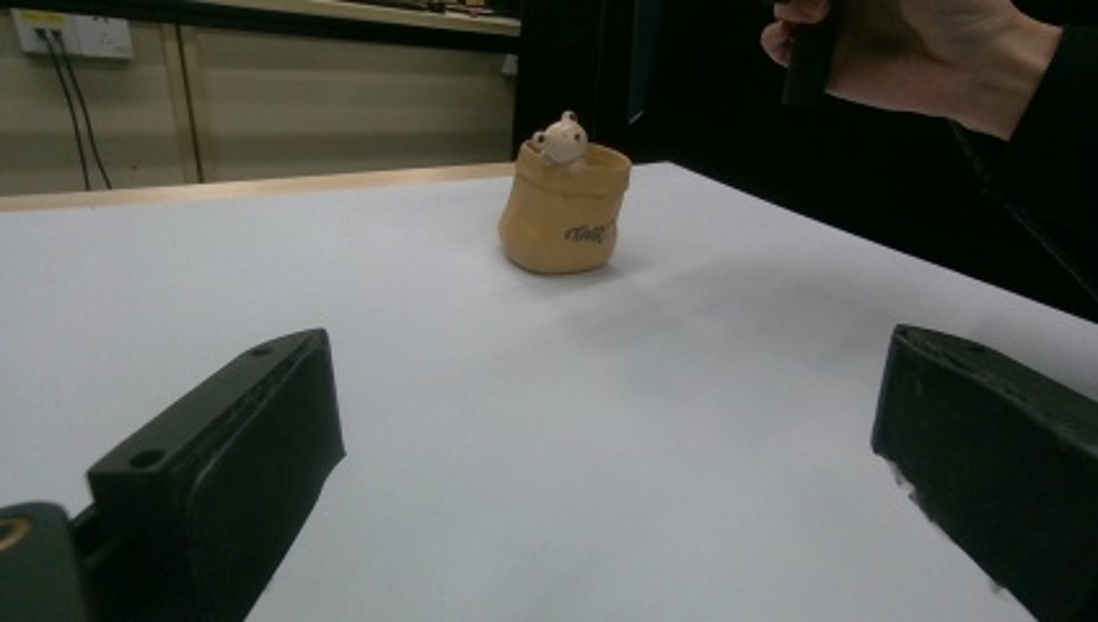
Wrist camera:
- Tell me the width of the holder near (563,211) in the real world.
[a] 2.9 in [b] 4.7 in
- a
